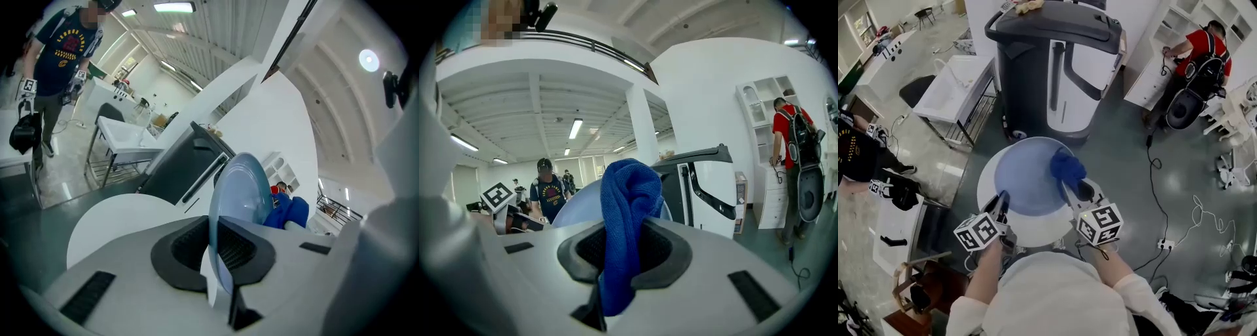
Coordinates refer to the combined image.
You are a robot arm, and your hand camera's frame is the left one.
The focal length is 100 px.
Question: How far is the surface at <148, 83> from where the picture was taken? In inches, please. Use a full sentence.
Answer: The range from the camera to the surface at <148, 83> is 139.5 in.

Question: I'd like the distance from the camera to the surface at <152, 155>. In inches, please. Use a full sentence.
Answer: The z-distance from the camera to the surface at <152, 155> is 43.4 in.

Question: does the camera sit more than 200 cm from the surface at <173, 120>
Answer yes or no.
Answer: No

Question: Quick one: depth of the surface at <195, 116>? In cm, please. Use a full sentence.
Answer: In camera coordinates, the surface at <195, 116> has a depth of 113.1 cm.

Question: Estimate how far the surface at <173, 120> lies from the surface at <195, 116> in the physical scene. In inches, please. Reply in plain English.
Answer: Straight-line distance, the surface at <195, 116> to the surface at <173, 120>: 11.1 in.

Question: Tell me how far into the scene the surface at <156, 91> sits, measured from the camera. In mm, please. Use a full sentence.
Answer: The distance from the camera to the surface at <156, 91> is 4098 mm.

